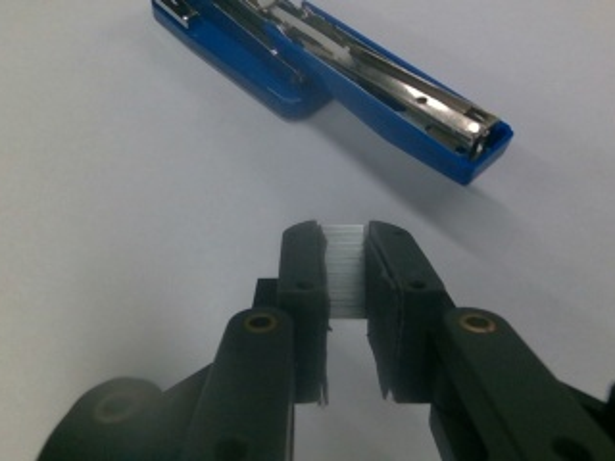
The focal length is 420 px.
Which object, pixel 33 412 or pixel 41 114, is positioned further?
pixel 41 114

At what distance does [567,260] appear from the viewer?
0.156 m

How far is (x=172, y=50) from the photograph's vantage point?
0.752 ft

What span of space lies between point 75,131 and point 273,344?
19.5 cm

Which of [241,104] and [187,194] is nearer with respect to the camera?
[187,194]

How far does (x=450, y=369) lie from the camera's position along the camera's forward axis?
0.062m

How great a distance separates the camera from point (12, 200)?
0.192 meters

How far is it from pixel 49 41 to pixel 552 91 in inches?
10.85

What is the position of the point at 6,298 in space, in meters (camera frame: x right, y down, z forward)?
(-0.123, 0.028, 0.169)

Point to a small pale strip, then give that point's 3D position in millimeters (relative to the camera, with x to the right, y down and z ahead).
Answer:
(344,269), at (8, 9, 93)

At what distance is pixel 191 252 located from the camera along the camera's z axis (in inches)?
6.74

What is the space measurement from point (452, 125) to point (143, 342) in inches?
5.35

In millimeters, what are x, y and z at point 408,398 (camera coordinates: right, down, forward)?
(18, 30, 75)

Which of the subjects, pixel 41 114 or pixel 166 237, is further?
pixel 41 114

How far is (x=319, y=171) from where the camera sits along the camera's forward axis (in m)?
0.184

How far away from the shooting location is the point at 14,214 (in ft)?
0.618

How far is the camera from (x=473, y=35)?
0.214m

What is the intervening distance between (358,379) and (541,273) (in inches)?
3.07
